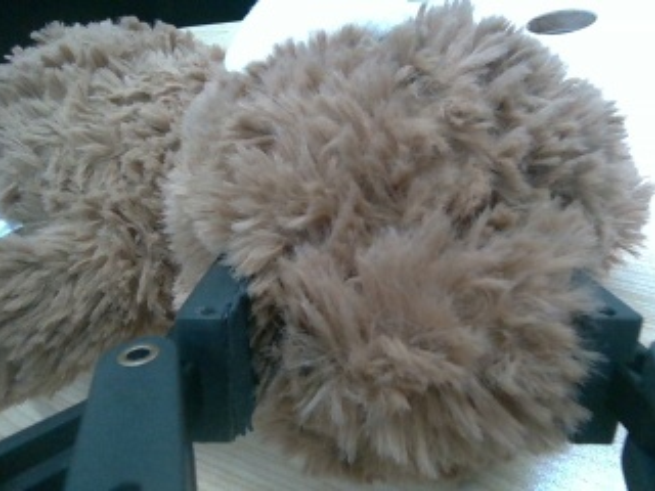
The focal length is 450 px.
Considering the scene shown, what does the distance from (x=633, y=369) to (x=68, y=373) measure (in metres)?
0.127

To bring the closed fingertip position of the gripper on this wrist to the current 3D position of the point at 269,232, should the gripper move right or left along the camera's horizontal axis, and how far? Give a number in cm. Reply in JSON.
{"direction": "left", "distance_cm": 2.3}

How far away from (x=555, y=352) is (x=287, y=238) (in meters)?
0.042

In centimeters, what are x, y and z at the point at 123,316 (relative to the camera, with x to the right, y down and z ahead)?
(-5.5, 1.9, 12.2)

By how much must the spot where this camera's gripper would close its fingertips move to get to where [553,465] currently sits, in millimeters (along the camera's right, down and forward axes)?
(51, 57, 13)

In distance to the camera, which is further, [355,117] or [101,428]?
[355,117]

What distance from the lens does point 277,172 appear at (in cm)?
7.2

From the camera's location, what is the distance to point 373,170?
6.9cm

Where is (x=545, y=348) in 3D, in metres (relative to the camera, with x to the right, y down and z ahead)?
(0.030, 0.014, 0.060)

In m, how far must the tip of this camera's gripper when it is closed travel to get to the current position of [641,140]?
0.182

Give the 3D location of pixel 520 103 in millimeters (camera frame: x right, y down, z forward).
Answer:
(32, -23, 71)

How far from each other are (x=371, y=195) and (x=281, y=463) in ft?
0.381

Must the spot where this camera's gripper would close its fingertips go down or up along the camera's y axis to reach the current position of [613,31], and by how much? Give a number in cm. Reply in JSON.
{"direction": "up", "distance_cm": 15.7}

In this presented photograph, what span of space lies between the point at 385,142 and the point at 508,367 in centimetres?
3.7

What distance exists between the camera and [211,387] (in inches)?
2.65

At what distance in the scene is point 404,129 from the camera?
69 mm

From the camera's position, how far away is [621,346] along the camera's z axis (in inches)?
2.50

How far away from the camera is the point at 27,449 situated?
58 millimetres

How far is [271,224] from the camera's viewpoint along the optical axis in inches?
2.78

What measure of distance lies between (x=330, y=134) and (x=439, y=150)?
0.057 feet

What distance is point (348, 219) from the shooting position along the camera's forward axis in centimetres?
6.7

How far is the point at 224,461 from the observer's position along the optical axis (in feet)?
0.510

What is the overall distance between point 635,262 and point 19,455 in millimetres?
189
